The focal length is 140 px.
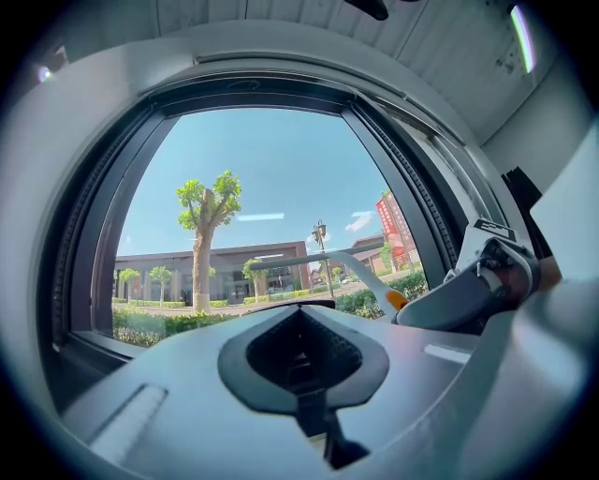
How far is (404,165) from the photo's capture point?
0.29 m

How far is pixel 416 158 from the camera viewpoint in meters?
0.27

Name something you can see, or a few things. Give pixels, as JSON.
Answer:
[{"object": "squeegee", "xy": [364, 271]}]

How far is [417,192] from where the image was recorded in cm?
26.5

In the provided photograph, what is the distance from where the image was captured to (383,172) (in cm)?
34.3

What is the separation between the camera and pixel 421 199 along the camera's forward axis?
257mm

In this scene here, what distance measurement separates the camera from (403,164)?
0.29 m

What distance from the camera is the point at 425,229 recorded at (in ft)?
0.82
